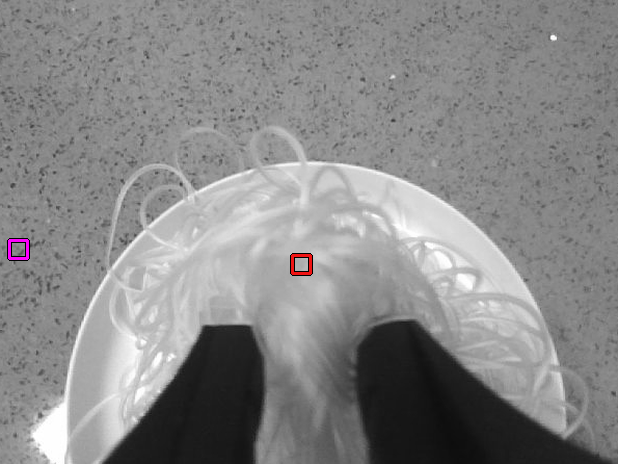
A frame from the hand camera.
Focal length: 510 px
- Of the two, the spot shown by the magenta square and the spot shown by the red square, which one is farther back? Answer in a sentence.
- That's the spot shown by the magenta square.
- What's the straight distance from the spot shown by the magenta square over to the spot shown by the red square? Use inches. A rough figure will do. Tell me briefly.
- Close to 7in.
